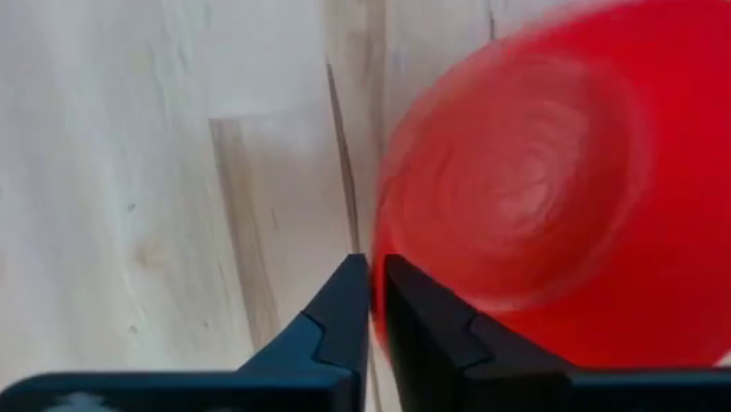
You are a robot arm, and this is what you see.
What's the depth to the spot at pixel (41, 133)? Reply in plain English. Answer: The distance from the camera to the spot at pixel (41, 133) is 15.3cm.
Measure the straight-line distance from the spot at pixel (714, 159) to the spot at pixel (574, 302). Reply in plain English. Answer: Measured point to point, the spot at pixel (714, 159) and the spot at pixel (574, 302) are 5.9cm apart.
How far off is the spot at pixel (610, 324) from the spot at pixel (207, 214)? Reply in plain English. Answer: In the real scene, the spot at pixel (207, 214) and the spot at pixel (610, 324) are separated by 13.9cm, point to point.
